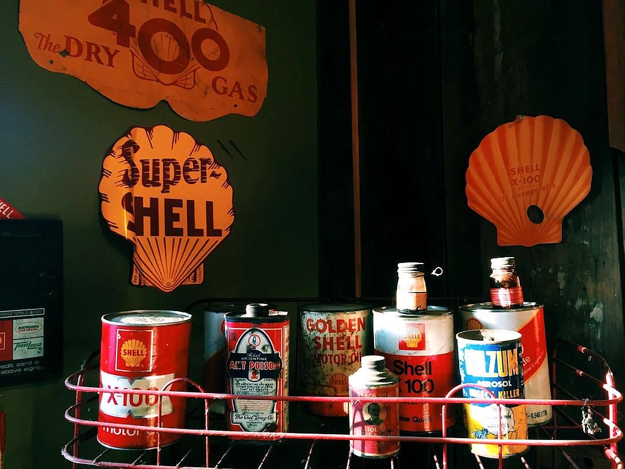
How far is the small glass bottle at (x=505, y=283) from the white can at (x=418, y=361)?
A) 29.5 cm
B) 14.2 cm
B)
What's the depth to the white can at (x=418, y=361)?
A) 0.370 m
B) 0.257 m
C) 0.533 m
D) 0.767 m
D)
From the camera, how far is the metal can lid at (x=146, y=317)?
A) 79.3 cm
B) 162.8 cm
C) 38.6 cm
A)
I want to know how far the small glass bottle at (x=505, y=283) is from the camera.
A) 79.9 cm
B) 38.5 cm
A)
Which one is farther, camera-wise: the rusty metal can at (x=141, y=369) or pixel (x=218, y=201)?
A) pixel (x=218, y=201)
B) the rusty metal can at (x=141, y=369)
A)
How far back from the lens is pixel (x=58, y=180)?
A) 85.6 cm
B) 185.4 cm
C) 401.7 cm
A)
